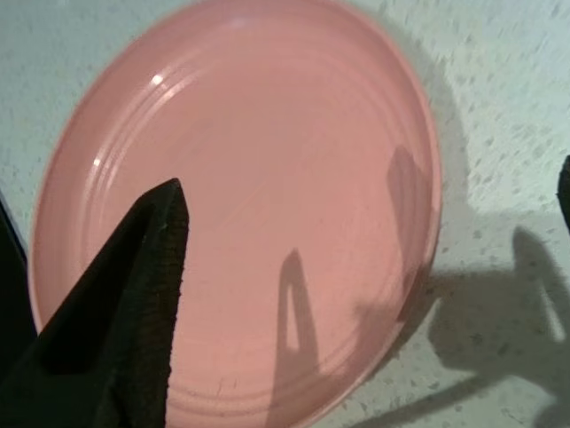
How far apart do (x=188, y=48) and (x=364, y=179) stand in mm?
117

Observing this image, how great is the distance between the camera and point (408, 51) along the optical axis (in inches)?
10.24

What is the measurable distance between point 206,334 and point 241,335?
0.018 m

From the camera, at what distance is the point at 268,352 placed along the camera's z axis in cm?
24.3

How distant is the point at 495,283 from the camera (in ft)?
0.703

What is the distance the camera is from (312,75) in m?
0.261

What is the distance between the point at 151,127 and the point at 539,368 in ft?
0.697

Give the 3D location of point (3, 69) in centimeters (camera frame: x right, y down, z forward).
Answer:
(-18.4, -9.5, 39.3)

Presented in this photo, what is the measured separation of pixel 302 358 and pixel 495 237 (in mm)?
91

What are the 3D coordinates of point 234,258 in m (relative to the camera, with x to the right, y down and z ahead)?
(-0.022, 0.020, 0.262)

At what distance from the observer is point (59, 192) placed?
0.945ft

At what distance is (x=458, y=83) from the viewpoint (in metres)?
0.245

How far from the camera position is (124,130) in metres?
0.298

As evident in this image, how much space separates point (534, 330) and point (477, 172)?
0.217 ft

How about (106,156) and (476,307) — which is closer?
(476,307)

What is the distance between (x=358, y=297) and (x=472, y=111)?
9.1cm

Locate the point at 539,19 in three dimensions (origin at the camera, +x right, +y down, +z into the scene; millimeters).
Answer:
(108, -82, 237)

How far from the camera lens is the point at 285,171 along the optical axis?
0.849 ft

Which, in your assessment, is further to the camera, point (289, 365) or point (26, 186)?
point (26, 186)

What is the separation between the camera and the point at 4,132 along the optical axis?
373 mm

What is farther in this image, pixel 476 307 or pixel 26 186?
pixel 26 186
